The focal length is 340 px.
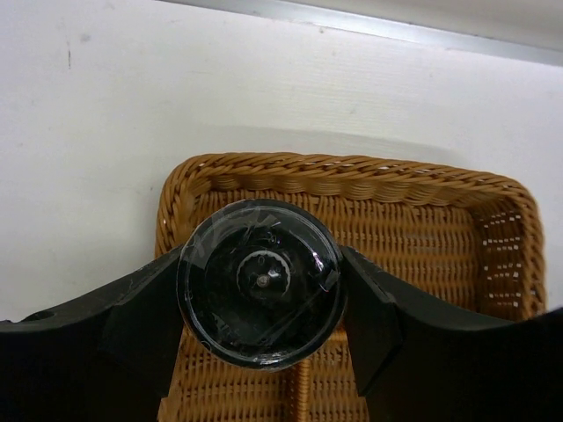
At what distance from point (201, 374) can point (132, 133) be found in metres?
0.21

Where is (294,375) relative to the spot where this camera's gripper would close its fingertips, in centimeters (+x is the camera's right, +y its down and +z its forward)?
(1.9, 10.6, 11.1)

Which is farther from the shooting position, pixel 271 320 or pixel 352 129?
pixel 352 129

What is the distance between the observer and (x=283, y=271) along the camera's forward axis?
0.12 m

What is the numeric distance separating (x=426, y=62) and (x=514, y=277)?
216 mm

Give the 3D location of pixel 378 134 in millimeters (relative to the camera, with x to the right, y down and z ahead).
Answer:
(98, -76, 323)

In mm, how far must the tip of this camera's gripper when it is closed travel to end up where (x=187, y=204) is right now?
118

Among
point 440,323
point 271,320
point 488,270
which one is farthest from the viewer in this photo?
point 488,270

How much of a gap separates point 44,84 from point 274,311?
29.4 cm

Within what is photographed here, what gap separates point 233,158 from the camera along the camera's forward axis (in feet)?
0.79

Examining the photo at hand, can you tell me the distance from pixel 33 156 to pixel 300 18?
0.884ft

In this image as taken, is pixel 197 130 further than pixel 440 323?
Yes

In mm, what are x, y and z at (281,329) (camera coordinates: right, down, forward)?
(2, 41, 124)

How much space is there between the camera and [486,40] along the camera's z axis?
359 mm

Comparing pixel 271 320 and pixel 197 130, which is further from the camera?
pixel 197 130

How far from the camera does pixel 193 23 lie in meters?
0.31

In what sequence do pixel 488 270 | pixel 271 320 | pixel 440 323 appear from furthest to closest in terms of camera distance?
pixel 488 270 → pixel 271 320 → pixel 440 323

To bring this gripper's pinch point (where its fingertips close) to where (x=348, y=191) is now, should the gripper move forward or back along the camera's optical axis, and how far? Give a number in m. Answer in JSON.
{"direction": "forward", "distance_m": 0.137}

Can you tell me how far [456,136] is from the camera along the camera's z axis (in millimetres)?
334

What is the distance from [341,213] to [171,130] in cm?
16.5

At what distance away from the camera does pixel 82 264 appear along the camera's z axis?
0.914ft

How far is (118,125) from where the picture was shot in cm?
29.2

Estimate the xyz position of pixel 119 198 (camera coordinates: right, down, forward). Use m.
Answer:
(-0.131, -0.015, 0.287)

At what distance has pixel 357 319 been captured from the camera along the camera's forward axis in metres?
0.11

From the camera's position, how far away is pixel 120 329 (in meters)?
0.08

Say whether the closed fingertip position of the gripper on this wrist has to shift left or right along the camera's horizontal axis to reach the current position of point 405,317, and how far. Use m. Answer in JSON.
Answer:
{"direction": "right", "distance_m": 0.032}

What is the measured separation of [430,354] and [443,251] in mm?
280
